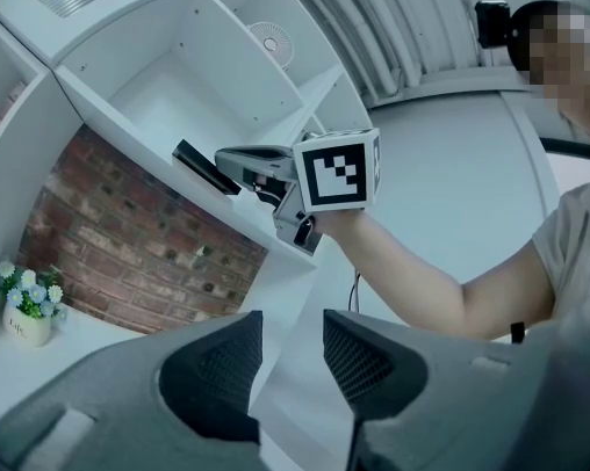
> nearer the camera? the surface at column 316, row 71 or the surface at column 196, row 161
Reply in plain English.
The nearer to the camera, of the surface at column 316, row 71 and the surface at column 196, row 161, is the surface at column 196, row 161.
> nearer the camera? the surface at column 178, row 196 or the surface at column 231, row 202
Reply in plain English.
The nearer to the camera, of the surface at column 178, row 196 and the surface at column 231, row 202, is the surface at column 231, row 202.
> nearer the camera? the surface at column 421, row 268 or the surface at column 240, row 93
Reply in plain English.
The nearer to the camera, of the surface at column 421, row 268 and the surface at column 240, row 93, is the surface at column 421, row 268.
